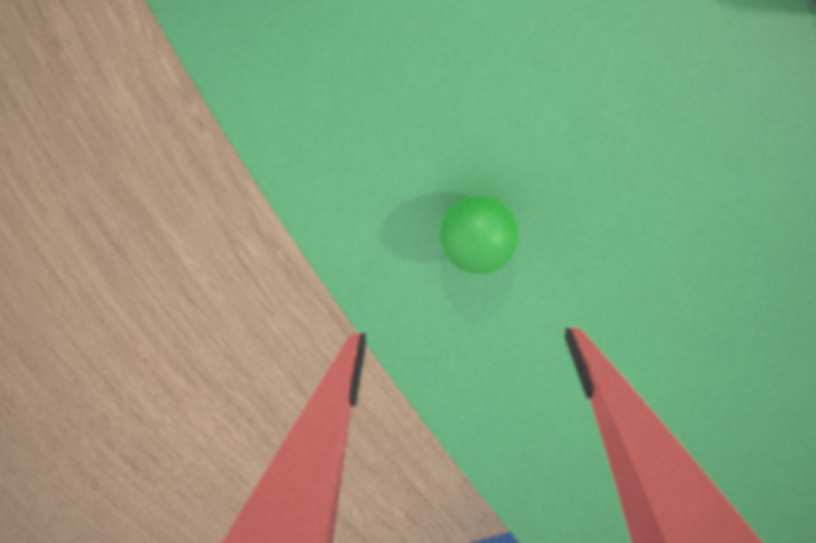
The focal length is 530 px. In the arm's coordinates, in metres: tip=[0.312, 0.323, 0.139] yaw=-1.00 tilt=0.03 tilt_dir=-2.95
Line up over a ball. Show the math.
Ball: pixel (478, 235)
Where the gripper would land: (452, 186)
Gap right in the image ≈ 0.012 m
Gap up in the image ≈ -0.010 m
Image right, in the arm's axes = (cos(yaw), sin(yaw)) = (cos(-1.00), sin(-1.00)) = (0.540, -0.841)
Image up, in the arm's axes = (-sin(yaw), cos(yaw)) = (0.841, 0.540)
Move = gap right * image right + gap up * image up = 0.012 * (0.540, -0.841) + (-0.010) * (0.841, 0.540) = (-0.002, -0.015) m
Target = tip + move = (0.312, 0.323) + (-0.002, -0.015) = (0.310, 0.308) m
Length of the move = sqrt((-0.002)^2 + (-0.015)^2) = 0.015 m
Lined up to begin with (within 0.02 m)? 0.015 < 0.02, so yes
